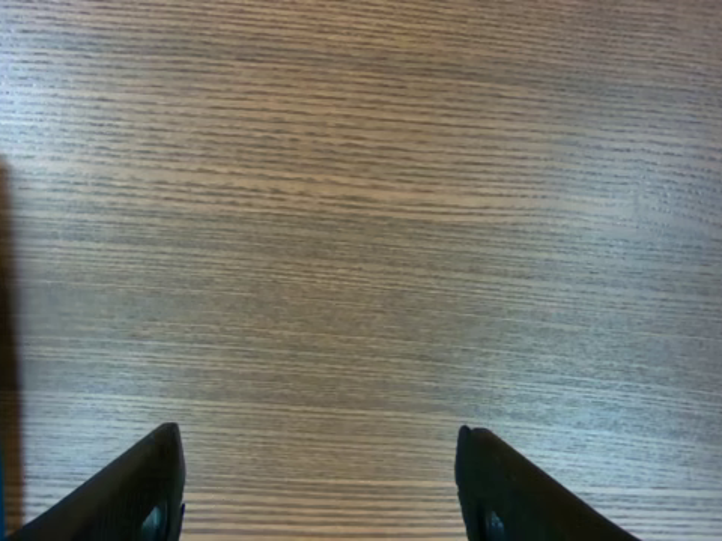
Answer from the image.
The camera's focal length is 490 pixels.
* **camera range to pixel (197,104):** 171 mm
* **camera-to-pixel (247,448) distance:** 208 mm
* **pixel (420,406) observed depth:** 211 mm
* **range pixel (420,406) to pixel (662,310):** 109 mm
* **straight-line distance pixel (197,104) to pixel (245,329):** 88 mm
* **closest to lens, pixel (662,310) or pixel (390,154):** pixel (390,154)
